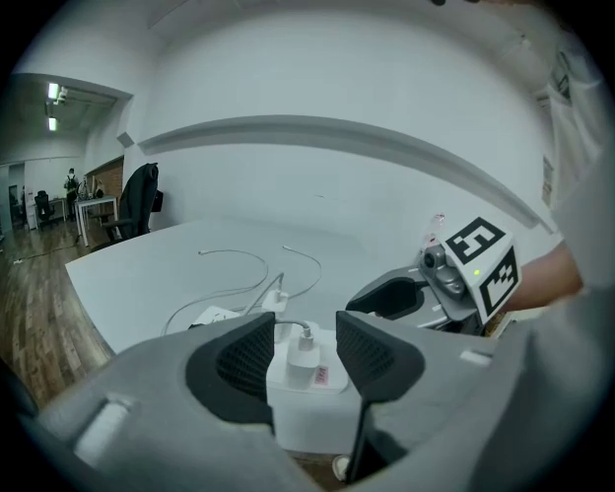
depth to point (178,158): 45.8 in
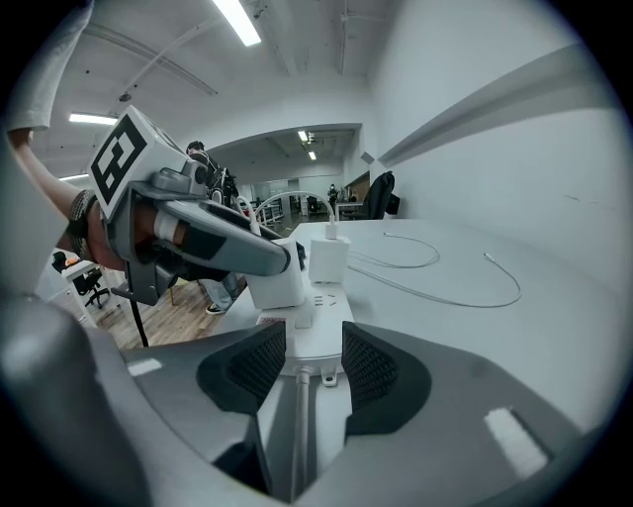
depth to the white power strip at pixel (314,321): 5.2 in
